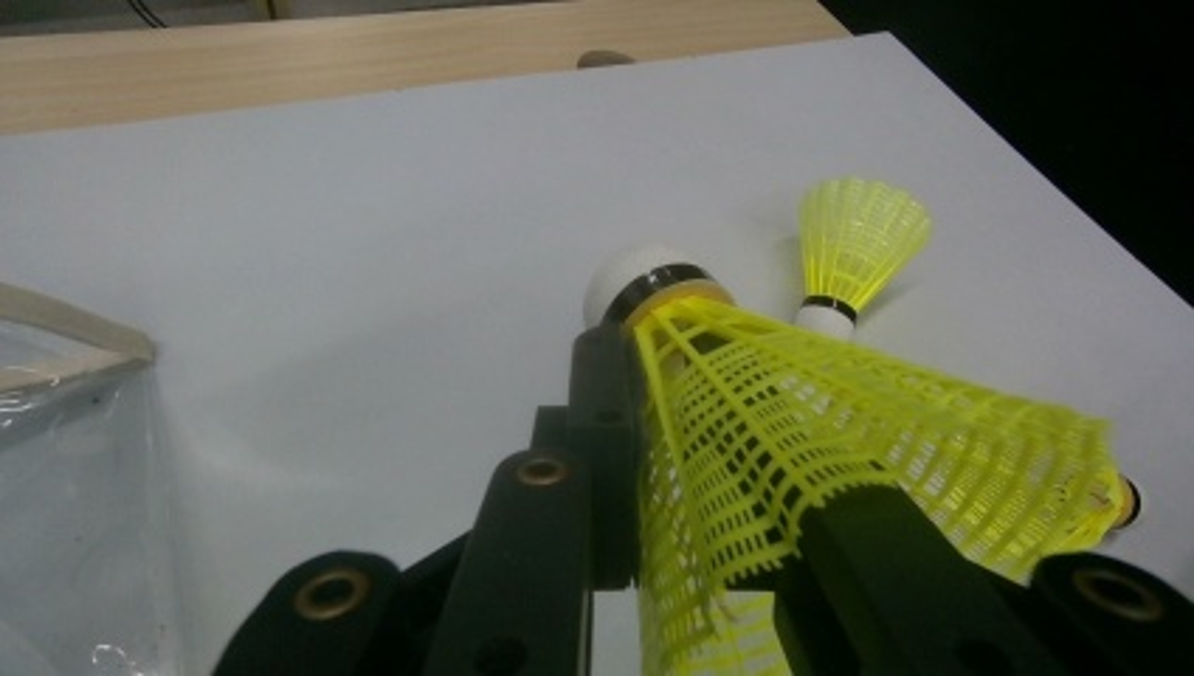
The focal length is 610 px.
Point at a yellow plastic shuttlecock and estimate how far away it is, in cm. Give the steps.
Position in the image: (863, 221)
Endpoints: (864, 178), (864, 308)
Size in the image = 308 - 178 = 130 px
Real size ≈ 6.1 cm
Depth = focal length × real size / size in the image = 610 × 6.1 / 130 = 28.6 cm
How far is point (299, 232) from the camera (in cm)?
26.5
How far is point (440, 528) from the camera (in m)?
0.21
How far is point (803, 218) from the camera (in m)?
0.30
